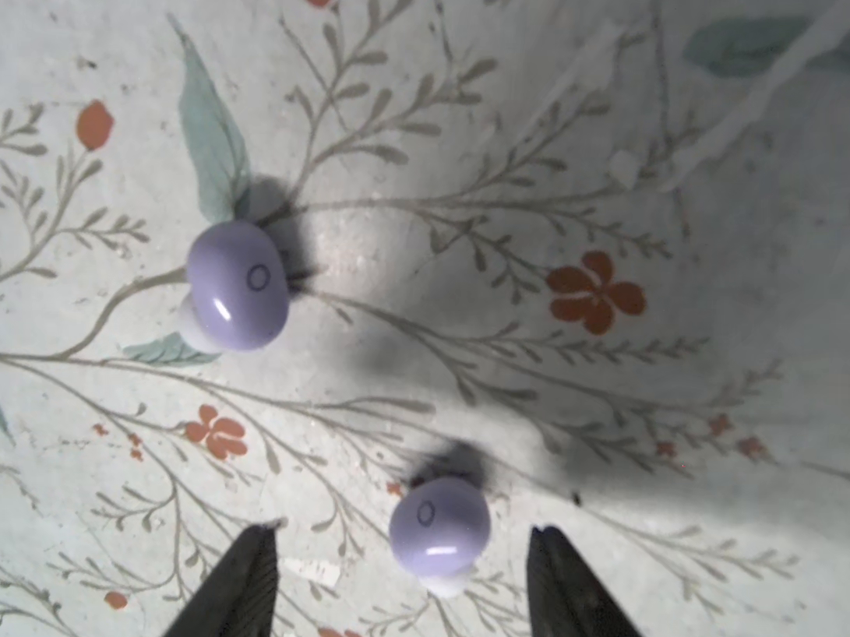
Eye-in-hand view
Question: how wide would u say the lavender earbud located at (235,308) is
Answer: About 0.015 meters.

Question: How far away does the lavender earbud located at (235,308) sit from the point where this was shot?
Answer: About 0.085 meters.

